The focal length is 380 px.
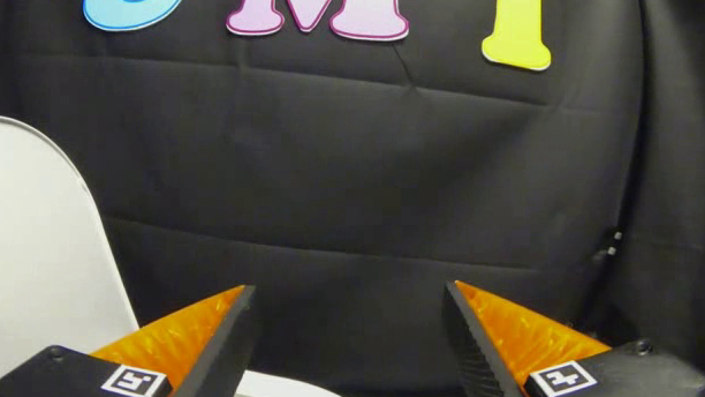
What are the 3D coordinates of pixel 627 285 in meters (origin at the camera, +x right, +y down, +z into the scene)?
(0.575, 0.243, 0.631)

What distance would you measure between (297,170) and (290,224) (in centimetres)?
11.7

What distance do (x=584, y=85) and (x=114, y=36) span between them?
1010 millimetres

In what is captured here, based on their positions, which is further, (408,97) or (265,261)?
(265,261)

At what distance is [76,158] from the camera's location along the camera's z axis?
69.4 centimetres

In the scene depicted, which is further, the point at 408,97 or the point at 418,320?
the point at 418,320

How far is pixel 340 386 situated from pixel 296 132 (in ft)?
2.122

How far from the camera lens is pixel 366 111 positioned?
0.652 m

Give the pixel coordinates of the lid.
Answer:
(6, 246)

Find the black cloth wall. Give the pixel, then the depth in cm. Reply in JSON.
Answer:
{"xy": [358, 169], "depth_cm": 67.3}

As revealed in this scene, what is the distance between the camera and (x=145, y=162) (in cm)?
68.7

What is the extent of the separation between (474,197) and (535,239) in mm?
168

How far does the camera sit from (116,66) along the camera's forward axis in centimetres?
64.8

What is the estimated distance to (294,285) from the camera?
719mm

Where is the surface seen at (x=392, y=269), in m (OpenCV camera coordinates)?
(0.074, 0.156, 0.706)

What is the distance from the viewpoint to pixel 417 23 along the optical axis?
61.8 cm

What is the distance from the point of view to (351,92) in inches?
25.47

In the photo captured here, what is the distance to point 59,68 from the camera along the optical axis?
650 millimetres
